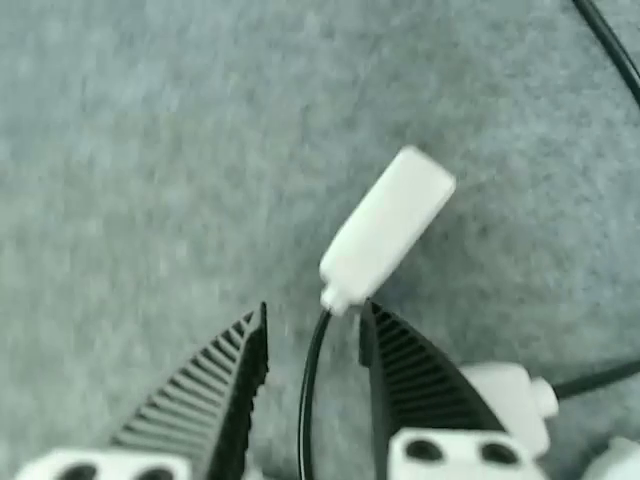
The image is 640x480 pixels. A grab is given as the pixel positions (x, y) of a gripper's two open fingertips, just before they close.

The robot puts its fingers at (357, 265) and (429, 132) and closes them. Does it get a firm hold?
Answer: No

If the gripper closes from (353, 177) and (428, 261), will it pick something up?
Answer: Yes

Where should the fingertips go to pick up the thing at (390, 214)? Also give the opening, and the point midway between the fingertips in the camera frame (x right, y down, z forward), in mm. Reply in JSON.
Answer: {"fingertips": [[322, 206], [419, 281]], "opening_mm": 44, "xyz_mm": [19, 1, 162]}

